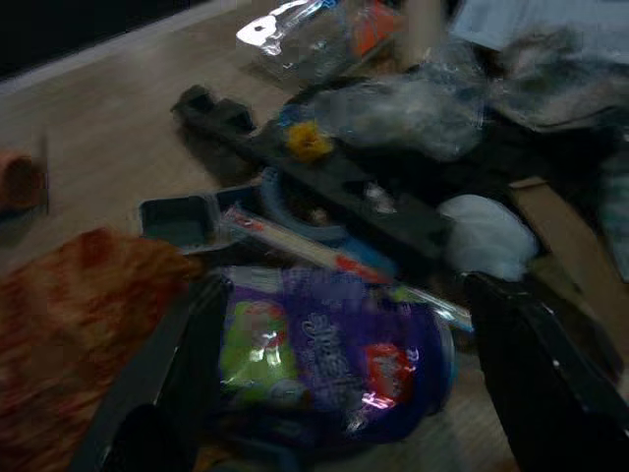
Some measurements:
Prompt: Need the closer of pixel (588, 187) and the shiny purple snack wrapper near (324, 354) to the camera.
Response: the shiny purple snack wrapper near (324, 354)

Prompt: How far off is pixel (495, 242) from whoever took this picture?
Response: 0.193 m

Prompt: How far apart are pixel (206, 365) and pixel (225, 70) in real space, point to point?
Response: 0.342 m

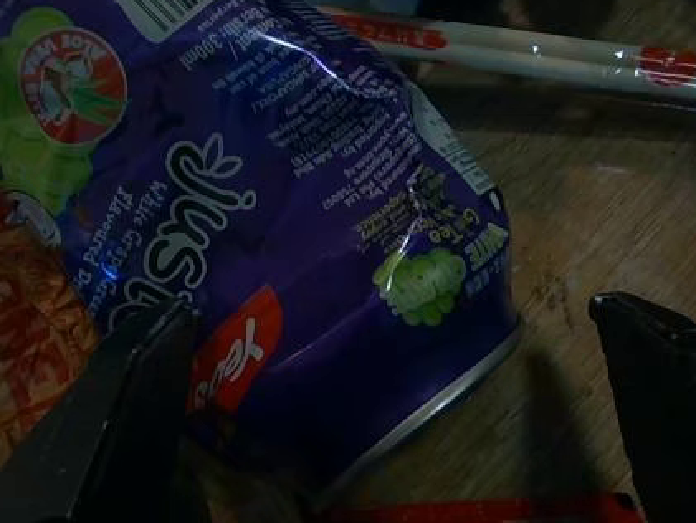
Prompt: Need the closer of pixel (14, 280) and the purple can near (228, 192) to the camera.
Response: the purple can near (228, 192)

Prompt: How far off is pixel (557, 451) from whoever took this picture?
Response: 0.128 m

Prompt: How far apart are the purple can near (228, 192) and pixel (53, 447) in real space, point to point?
Response: 0.049 m

